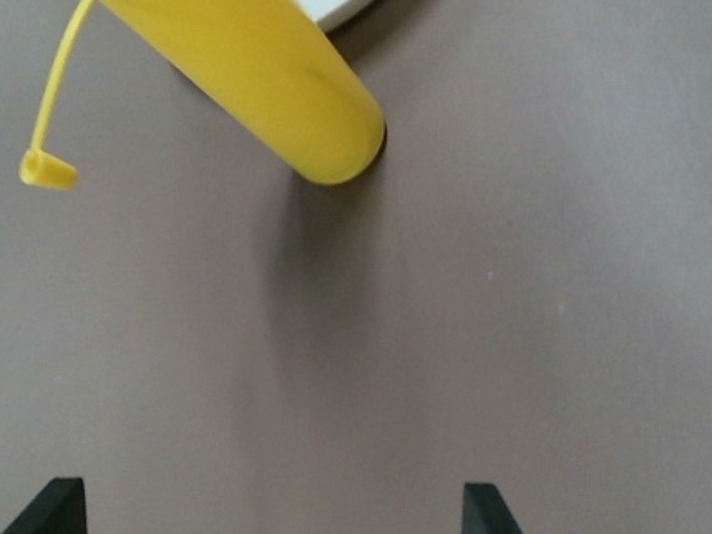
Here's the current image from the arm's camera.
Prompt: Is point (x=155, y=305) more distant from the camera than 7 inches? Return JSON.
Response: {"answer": true}

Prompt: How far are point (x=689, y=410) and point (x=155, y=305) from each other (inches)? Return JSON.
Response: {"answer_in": 9.2}

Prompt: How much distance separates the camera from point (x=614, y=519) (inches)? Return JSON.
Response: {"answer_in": 8.0}

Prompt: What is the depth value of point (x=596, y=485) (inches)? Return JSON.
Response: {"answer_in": 8.2}

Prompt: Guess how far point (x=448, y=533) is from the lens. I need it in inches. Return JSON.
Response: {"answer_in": 8.7}

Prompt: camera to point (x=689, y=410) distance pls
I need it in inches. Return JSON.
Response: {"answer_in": 8.1}

